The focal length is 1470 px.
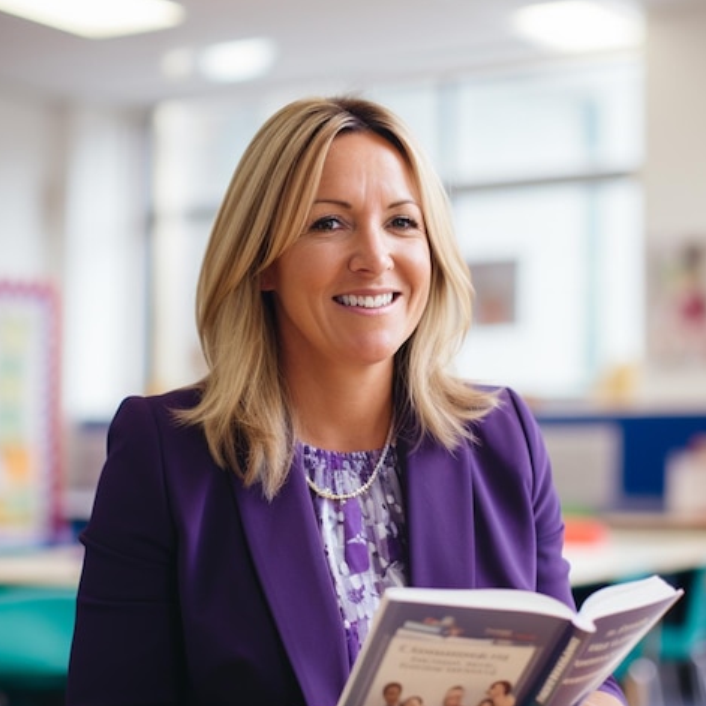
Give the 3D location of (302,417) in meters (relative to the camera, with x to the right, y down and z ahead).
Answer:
(-0.07, 0.09, 2.00)

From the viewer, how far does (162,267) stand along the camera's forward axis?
402 inches

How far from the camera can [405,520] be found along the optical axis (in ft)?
6.36

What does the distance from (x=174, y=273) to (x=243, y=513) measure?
8519mm

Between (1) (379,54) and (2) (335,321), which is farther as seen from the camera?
(1) (379,54)

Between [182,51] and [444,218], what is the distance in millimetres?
6842

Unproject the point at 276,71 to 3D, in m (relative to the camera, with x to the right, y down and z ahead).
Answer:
(-0.47, -1.72, 9.03)

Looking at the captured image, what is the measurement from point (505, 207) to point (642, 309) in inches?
57.0

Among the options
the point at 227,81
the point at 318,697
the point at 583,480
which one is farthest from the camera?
the point at 227,81

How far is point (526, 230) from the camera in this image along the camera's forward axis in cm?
898

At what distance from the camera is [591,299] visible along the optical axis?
8.85 m

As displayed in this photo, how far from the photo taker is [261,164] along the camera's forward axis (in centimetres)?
193

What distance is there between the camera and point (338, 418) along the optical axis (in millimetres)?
2012

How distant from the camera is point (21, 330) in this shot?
29.1ft

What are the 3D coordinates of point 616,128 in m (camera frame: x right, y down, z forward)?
(1.58, -1.34, 8.80)

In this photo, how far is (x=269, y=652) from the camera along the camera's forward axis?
1.74 m

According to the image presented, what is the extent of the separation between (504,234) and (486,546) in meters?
7.25

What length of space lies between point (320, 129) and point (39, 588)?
9.01 feet

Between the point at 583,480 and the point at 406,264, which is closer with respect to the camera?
the point at 406,264

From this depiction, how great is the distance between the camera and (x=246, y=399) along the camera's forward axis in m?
1.94

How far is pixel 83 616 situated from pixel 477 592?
60cm

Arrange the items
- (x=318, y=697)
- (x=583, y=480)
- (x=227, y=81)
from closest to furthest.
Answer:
(x=318, y=697) → (x=583, y=480) → (x=227, y=81)

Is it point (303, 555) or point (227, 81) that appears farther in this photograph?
point (227, 81)
